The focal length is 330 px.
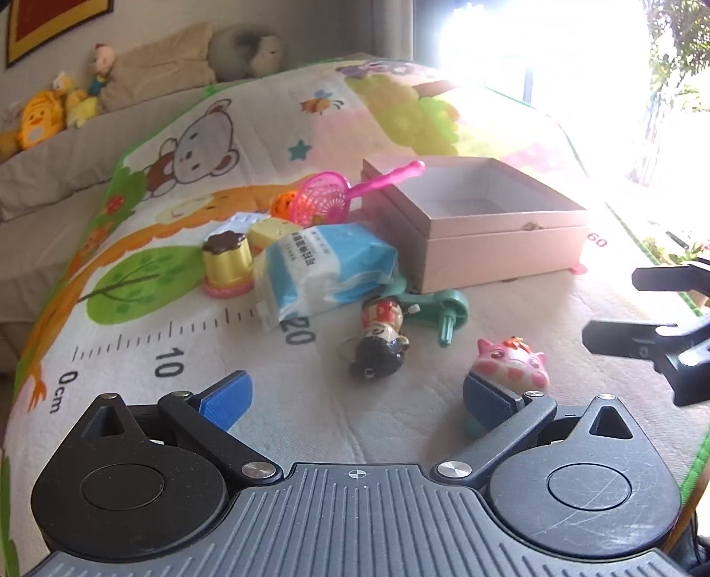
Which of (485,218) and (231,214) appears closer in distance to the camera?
(485,218)

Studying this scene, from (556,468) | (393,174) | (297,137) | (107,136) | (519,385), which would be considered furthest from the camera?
(107,136)

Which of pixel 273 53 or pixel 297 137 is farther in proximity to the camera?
pixel 273 53

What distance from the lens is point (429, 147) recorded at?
54.3cm

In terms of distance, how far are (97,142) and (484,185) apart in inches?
52.50

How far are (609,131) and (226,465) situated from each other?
100.66 inches

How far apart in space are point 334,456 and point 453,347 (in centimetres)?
11.5

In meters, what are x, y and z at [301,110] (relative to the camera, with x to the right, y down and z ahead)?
(-0.105, -0.358, 0.575)

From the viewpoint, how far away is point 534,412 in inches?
3.18

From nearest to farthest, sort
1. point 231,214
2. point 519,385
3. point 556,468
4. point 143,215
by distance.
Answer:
point 556,468 < point 519,385 < point 231,214 < point 143,215

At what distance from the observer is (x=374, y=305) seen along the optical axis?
22.5 centimetres

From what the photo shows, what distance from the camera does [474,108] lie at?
1.808ft

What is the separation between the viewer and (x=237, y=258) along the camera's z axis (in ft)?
0.889

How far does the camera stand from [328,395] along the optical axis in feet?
0.647

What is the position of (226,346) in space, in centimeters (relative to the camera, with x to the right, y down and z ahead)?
(-9.5, 3.9, 22.9)

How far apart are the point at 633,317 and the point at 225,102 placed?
32.60 inches

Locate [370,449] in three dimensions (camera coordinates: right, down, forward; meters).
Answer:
(0.008, 0.085, 0.166)

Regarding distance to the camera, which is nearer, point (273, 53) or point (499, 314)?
point (499, 314)

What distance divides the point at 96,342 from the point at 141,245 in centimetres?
17.8

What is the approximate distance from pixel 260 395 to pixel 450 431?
117 millimetres

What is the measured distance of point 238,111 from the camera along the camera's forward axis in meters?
0.613

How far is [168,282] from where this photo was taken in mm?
298

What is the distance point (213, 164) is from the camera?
0.617 metres
